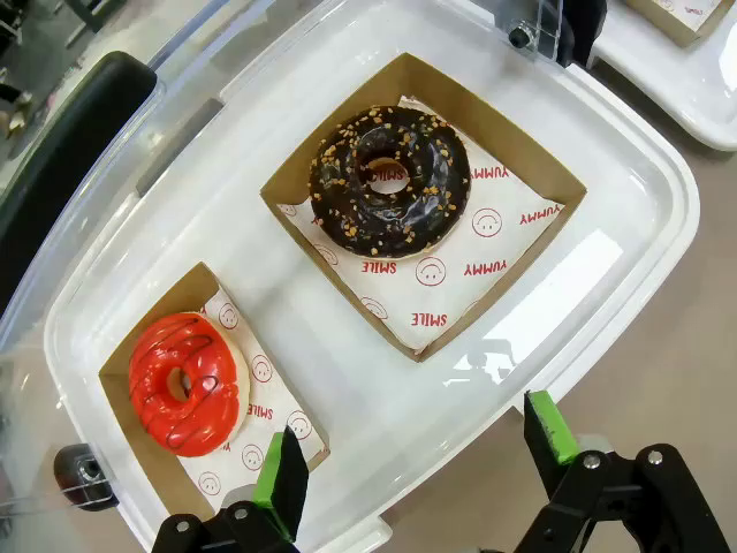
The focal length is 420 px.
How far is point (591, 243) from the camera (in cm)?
21.9
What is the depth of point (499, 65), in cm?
24.5
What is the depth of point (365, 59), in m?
0.272
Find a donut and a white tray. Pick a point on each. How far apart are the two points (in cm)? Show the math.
Donut: at (372, 224), depth ~ 22.4 cm
White tray: at (397, 417), depth ~ 23.4 cm
Difference in the image plane ~ 11.1 cm
Depth difference = 23.4 - 22.4 = 1.0 cm
Total distance = sqrt(difference in the image plane**2 + depth difference**2) = sqrt(11.1**2 + 1.0**2) = 11.1 cm
